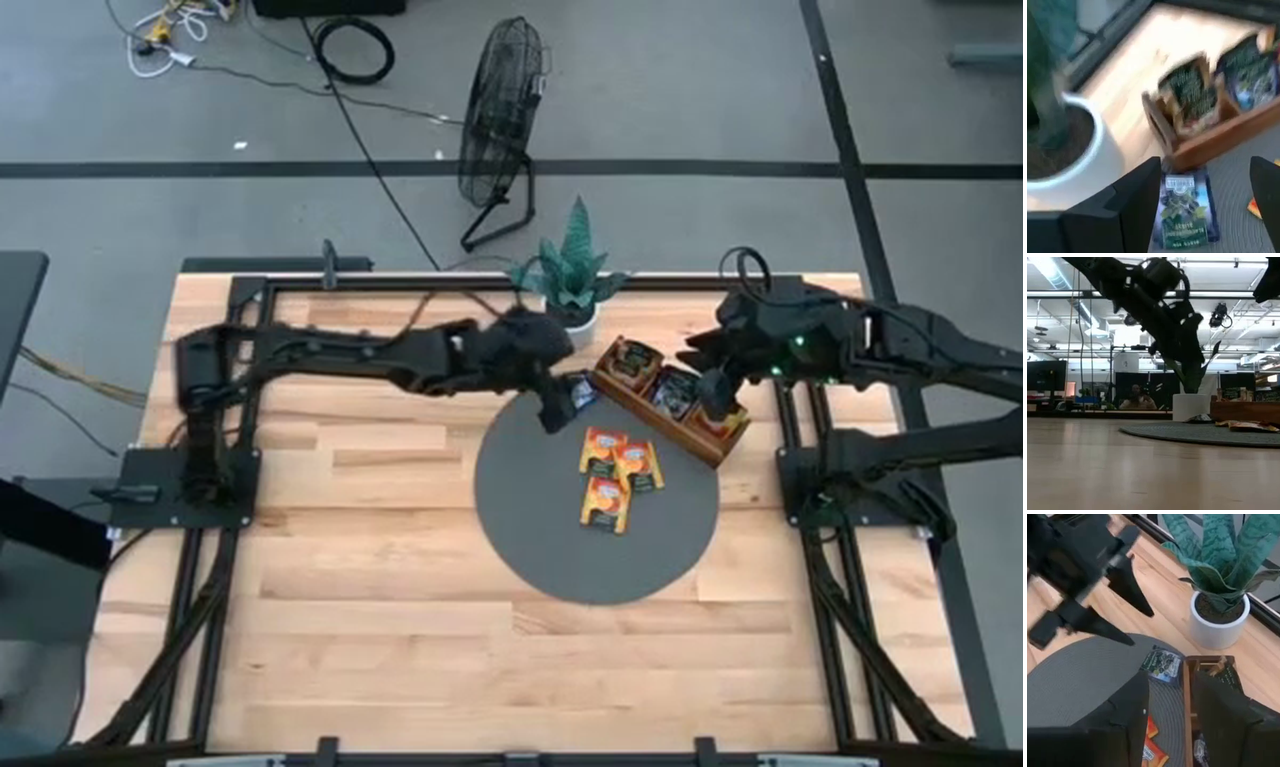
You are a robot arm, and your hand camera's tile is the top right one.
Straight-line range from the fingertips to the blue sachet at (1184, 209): 13 cm.
